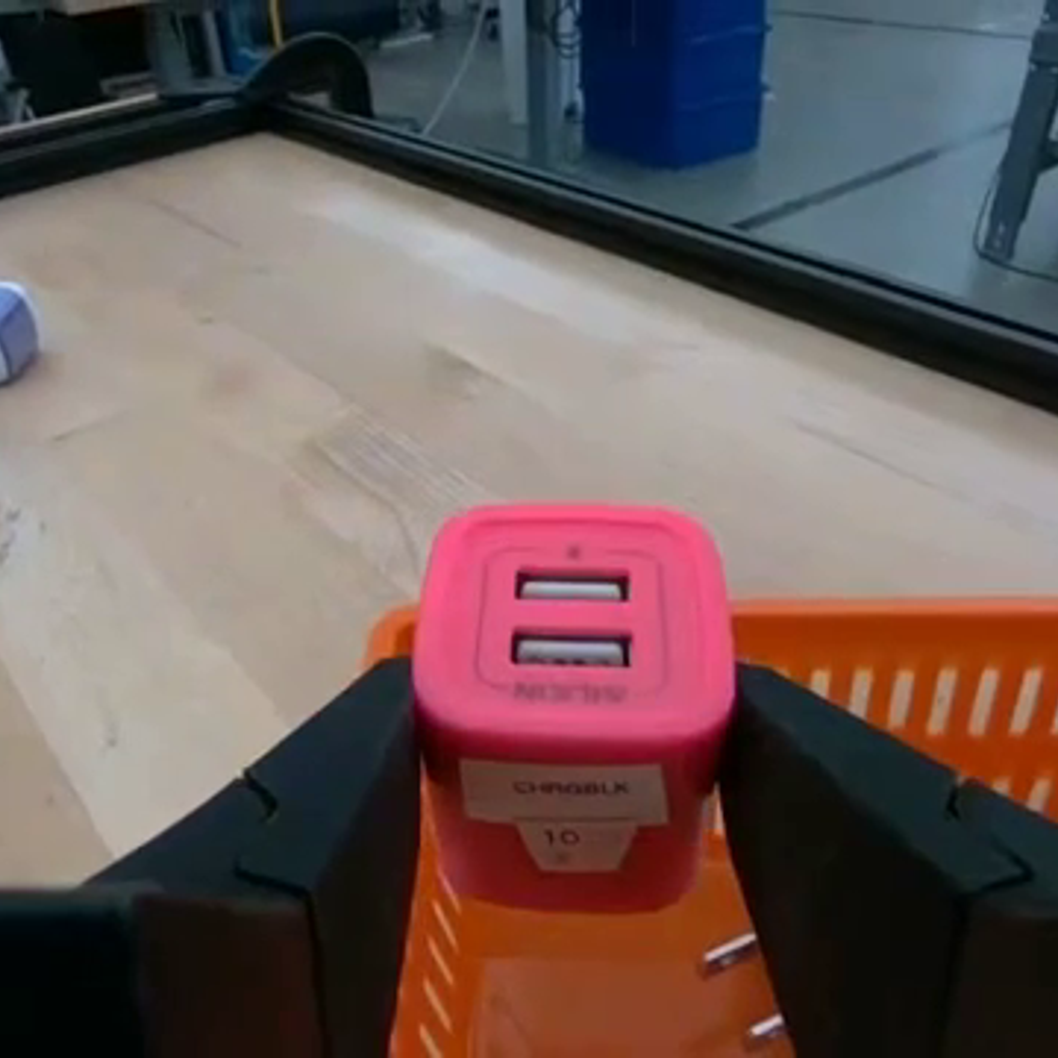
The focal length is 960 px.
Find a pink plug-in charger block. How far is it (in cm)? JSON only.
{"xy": [574, 650], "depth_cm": 10.1}
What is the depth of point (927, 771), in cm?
7.6
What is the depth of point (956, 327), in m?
0.324
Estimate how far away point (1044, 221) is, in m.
2.811
